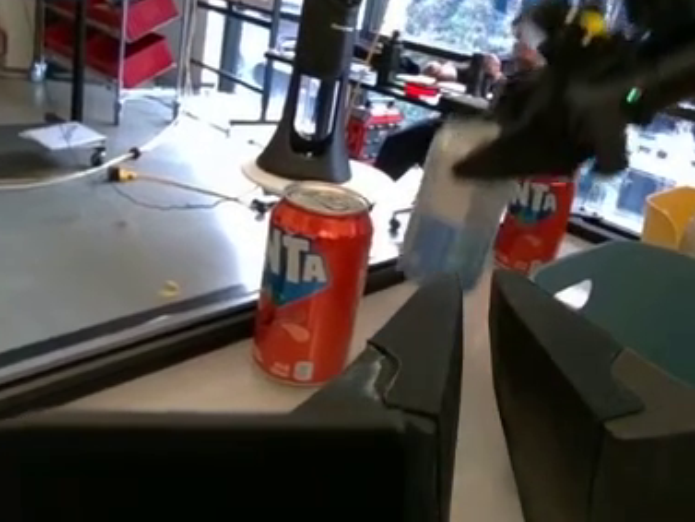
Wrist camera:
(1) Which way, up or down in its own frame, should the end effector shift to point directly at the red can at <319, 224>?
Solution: Down
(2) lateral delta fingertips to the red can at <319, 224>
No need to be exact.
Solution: 6 cm to the left
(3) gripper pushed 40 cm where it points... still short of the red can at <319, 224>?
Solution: No
